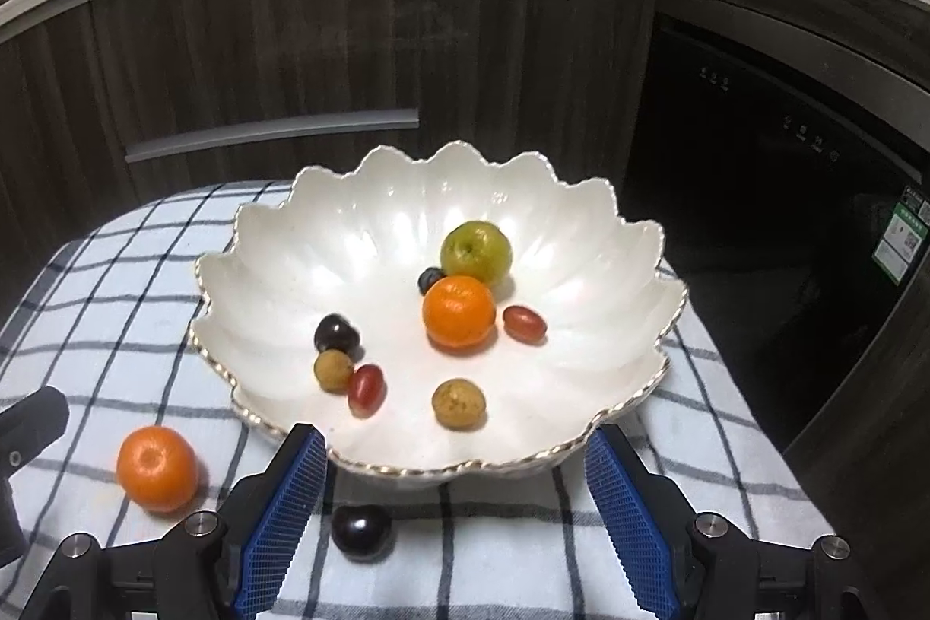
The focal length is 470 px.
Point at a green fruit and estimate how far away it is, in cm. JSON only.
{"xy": [476, 250], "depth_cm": 29.5}
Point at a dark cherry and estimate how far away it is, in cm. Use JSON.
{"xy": [362, 529], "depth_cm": 18.8}
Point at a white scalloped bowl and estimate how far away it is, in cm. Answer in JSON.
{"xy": [349, 247], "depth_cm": 35.2}
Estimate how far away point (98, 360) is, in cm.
27.0
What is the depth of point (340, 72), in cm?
70.7
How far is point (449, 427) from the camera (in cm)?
24.3
